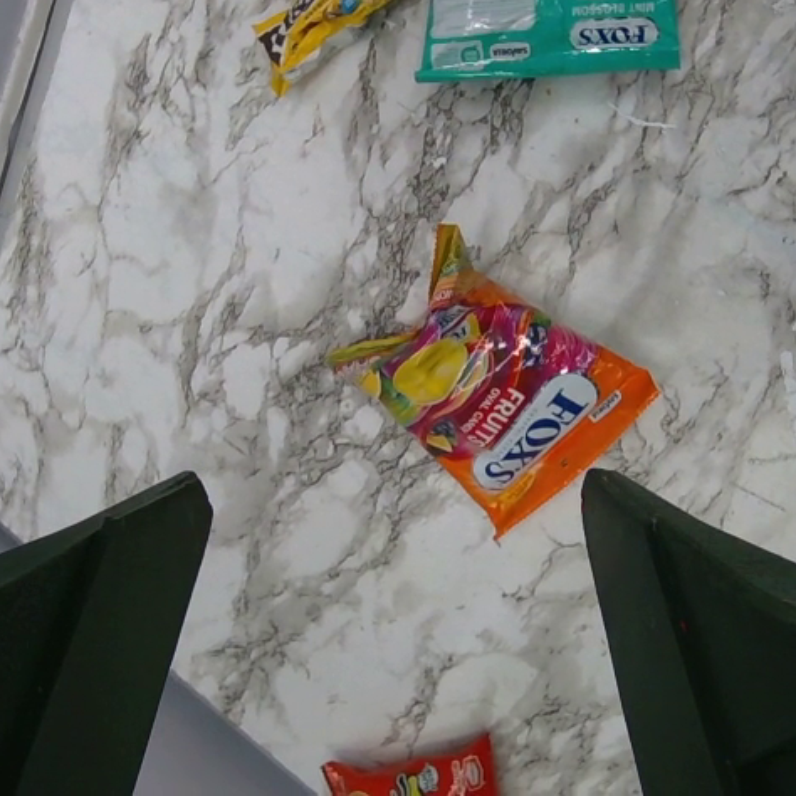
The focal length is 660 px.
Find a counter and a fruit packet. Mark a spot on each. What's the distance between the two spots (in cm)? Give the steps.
Counter: at (756, 293), depth ≈ 35.1 cm
Fruit packet: at (496, 393), depth ≈ 36.2 cm
Gap in the image plane ≈ 14.9 cm
Depth gap = 36.2 − 35.1 = 1.1 cm
Distance = √(gap in the image plane² + depth gap²) = √(14.9² + 1.1²) = 14.9 cm
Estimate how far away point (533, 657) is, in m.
0.43
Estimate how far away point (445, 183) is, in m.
0.40
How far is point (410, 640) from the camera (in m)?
0.46
